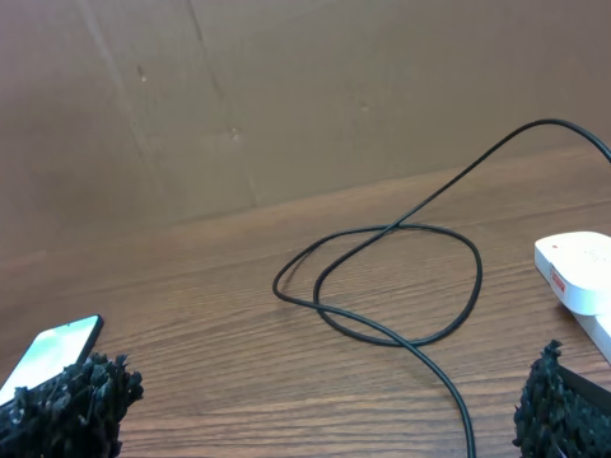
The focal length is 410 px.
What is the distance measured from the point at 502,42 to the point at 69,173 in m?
0.665

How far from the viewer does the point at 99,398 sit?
0.086 meters

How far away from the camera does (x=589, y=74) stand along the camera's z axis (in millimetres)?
530

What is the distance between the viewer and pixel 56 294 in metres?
0.576

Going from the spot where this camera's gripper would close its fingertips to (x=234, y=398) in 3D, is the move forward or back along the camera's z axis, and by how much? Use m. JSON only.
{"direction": "forward", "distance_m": 0.240}

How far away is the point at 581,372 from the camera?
27.0cm

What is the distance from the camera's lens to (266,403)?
32.1 cm

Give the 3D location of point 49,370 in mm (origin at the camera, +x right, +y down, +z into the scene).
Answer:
(-250, 139, 415)

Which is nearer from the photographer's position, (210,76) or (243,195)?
(210,76)

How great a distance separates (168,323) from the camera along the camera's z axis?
1.473ft

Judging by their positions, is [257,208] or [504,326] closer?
[504,326]

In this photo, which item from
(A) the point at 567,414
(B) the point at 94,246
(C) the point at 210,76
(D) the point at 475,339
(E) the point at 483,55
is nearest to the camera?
(A) the point at 567,414

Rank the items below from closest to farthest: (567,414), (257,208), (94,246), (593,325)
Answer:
1. (567,414)
2. (593,325)
3. (257,208)
4. (94,246)

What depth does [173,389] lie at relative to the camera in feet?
1.187

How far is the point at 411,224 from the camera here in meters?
0.487

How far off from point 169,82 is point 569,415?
61.4 cm

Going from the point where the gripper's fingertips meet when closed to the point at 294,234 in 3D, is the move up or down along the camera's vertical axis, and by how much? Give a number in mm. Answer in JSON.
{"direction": "up", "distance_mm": 27}

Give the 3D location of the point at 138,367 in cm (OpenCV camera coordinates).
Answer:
(-15.8, 13.1, 40.0)

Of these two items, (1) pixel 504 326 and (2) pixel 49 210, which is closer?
(1) pixel 504 326

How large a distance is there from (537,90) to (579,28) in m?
0.086

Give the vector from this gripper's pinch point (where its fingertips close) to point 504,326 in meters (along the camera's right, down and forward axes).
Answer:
(0.155, 0.044, 0.227)

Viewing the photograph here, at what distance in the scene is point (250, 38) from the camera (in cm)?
55.0

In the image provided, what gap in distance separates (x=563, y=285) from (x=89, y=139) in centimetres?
64.5

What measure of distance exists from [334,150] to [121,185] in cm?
34.2

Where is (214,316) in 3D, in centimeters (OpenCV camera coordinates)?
(-9.5, 9.1, 43.9)

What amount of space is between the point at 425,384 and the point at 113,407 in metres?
0.253

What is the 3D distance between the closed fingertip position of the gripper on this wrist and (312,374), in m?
0.253
